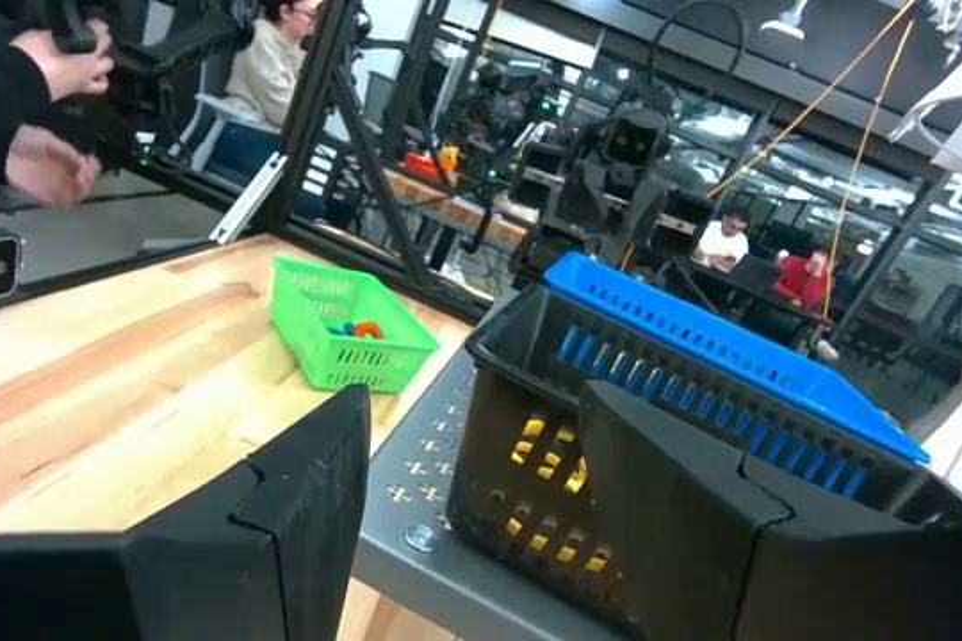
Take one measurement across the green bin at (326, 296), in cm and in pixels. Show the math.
Real size ≈ 15.7 cm
Edge pixels: (271, 317), (438, 348)
Size in pixels = √((438 − 271)² + (348 − 317)²) = 170 px
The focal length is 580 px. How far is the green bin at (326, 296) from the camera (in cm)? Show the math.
Depth = focal length × real size / size in pixels = 580 × 15.7 / 170 = 53.6 cm
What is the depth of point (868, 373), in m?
4.285
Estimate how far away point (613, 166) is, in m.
0.534
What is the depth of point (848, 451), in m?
0.204
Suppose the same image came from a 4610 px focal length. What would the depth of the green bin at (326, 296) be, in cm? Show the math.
Depth = focal length × real size / size in pixels = 4610 × 15.7 / 170 = 425.7 cm
